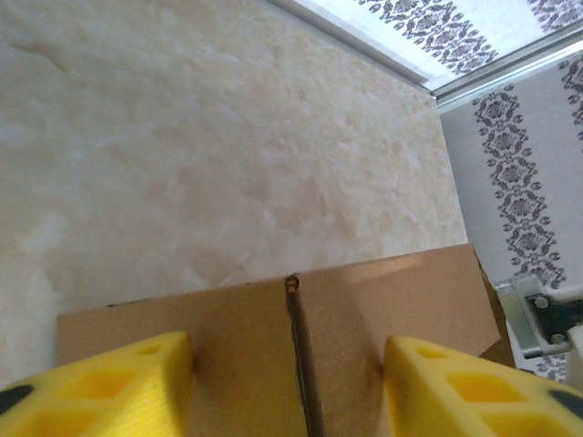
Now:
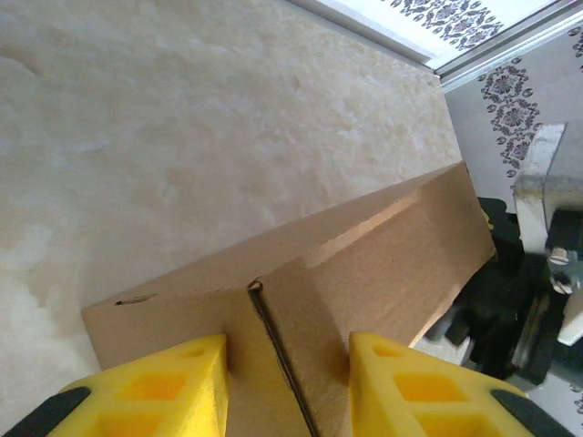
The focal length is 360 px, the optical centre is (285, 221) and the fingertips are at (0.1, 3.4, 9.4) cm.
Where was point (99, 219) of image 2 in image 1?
[112, 212]
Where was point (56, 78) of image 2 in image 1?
[81, 76]
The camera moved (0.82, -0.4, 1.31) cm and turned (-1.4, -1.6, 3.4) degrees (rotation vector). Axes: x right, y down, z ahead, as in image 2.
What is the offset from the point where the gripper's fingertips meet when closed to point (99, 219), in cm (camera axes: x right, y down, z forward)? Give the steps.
Match in image 1: (112, 212)
Lens distortion: small
With the camera's turn undone = (112, 212) rotated by (1.4, 1.6, -3.4) degrees = (124, 213)
Parallax in x = 124 − 99 = 25 px
Pixels from centre = 124 − 285 = -161 px
Depth = (focal length × move right − pixels from centre × move ahead) ÷ parallax = (360 × 0.82 − (-161) × 1.31) ÷ 25 = (295.2 − (-210.91)) ÷ 25 = 506.11 ÷ 25 = 20.2 cm
Right of the camera = (x − centre x) × depth ÷ focal length = (99 − 285) × 20.2 ÷ 360 = -10.4 cm
Down from the camera = (y − centre y) × depth ÷ focal length = (219 − 221) × 20.2 ÷ 360 = -0.1 cm
Offset = (right, down, depth) − fingertips = (-10.4, -0.1, 20.2) − (0.1, 3.4, 9.4) = (-10.5, -3.5, 10.8) cm
Between the fingers? no
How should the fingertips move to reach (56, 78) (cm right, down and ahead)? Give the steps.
Match in image 1: (81, 76)
Lens distortion: small
With the camera's turn undone = (81, 76) rotated by (1.4, 1.6, -3.4) degrees = (84, 80)
Parallax in x = 84 − 56 = 28 px
Pixels from centre = 84 − 285 = -201 px
Depth = (focal length × move right − pixels from centre × move ahead) ÷ parallax = (360 × 0.82 − (-201) × 1.31) ÷ 28 = (295.2 − (-263.31)) ÷ 28 = 558.51 ÷ 28 = 19.9 cm
Right of the camera ≈ -12.8 cm
Down from the camera ≈ -8.0 cm
Offset = (right, down, depth) − fingertips = (-12.8, -8.0, 19.9) − (0.1, 3.4, 9.4) = (-12.9, -11.4, 10.5) cm
Between the fingers? no
